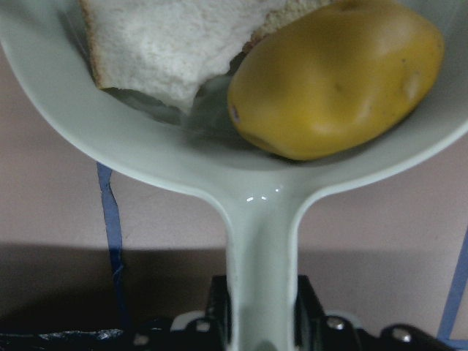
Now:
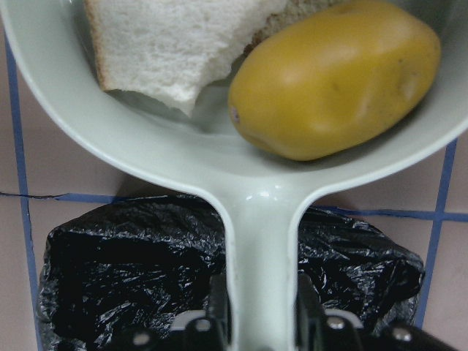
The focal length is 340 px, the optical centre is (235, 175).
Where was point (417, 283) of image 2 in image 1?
out of view
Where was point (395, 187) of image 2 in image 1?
[378, 308]
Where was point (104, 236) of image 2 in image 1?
out of view
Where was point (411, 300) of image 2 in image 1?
out of view
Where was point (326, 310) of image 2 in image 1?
on the gripper
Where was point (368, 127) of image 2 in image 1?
moved
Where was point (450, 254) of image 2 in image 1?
out of view
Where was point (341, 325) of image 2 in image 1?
on the gripper
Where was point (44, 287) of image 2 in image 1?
out of view
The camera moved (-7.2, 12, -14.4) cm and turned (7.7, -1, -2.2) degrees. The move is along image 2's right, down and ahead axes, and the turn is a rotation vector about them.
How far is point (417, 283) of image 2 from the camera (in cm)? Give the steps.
In image 1: out of view, so can't triangulate
Depth ~ 27.5 cm
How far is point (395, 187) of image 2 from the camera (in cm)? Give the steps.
In image 1: (378, 308)
Lens distortion: small
With the camera's turn undone = (378, 308) rotated by (-7.7, 1, 2.2) degrees = (388, 371)
Parallax in y = 371 - 187 = 184 px
Pixels from centre = 371 - 175 = 196 px
Depth = (focal length * move down - pixels from centre * move ahead) / parallax = (340 * 12 - 196 * (-14.4)) / 184 = (4080 - (-2822.4)) / 184 = 6902.4 / 184 = 37.5 cm
